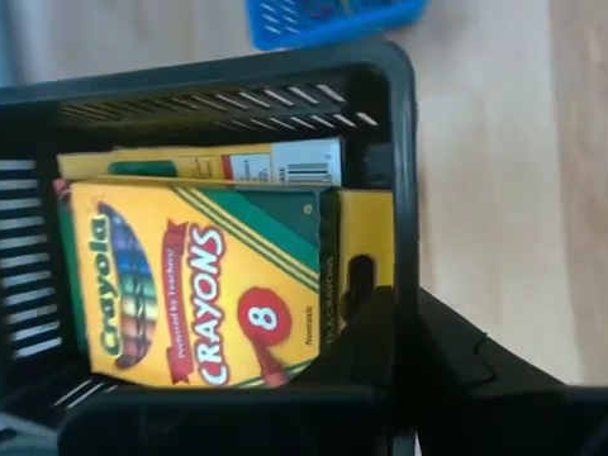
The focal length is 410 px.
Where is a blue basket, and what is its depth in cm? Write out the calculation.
Position in the image: (289, 23)
Edge pixels: (250, 25), (404, 25)
Size in the image = 404 − 250 = 154 px
Real size ≈ 10.0 cm
Depth = focal length × real size ÷ size in the image = 410 × 10.0 ÷ 154 = 26.6 cm
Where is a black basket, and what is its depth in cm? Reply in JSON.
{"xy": [326, 93], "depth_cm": 10.2}
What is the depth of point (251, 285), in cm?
12.0
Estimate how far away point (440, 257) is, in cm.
29.0
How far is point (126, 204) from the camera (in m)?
0.134
